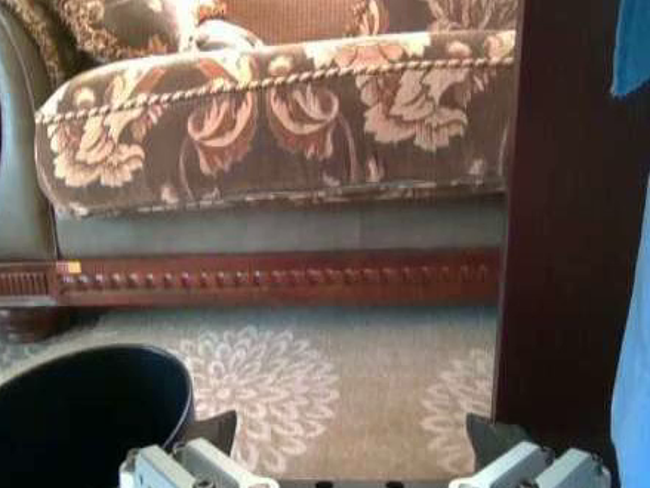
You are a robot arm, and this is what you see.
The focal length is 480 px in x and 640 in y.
(1) In this image, which is closer: the spot at (248, 228) or the spot at (95, 324)?
Solution: The spot at (248, 228).
(2) Of the spot at (76, 460) and the spot at (370, 272), which lies nearer to the camera?
Solution: The spot at (76, 460).
(3) How far into the scene is the spot at (295, 320), counting from the camera?
Solution: Roughly 1.131 m.
(4) Compute the depth of the spot at (25, 318) in camera coordinates.
Solution: Roughly 1.122 m.
(5) please estimate depth for the spot at (22, 348)
Solution: Roughly 1.109 m.
